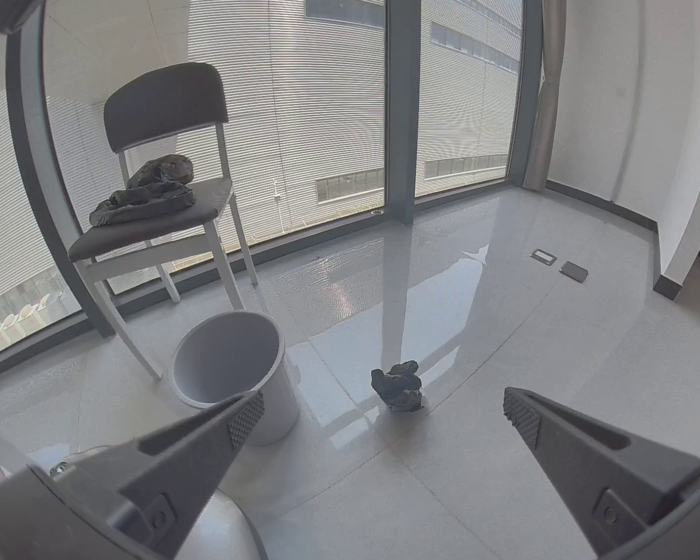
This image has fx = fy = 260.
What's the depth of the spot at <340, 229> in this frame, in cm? 129.7 cm.
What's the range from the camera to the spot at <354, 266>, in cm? 108.7 cm.
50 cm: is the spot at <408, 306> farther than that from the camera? Yes.
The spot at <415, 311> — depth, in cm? 84.6 cm.
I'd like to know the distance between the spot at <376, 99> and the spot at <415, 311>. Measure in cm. 103.7 cm.
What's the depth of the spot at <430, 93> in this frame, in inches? 47.8 in.
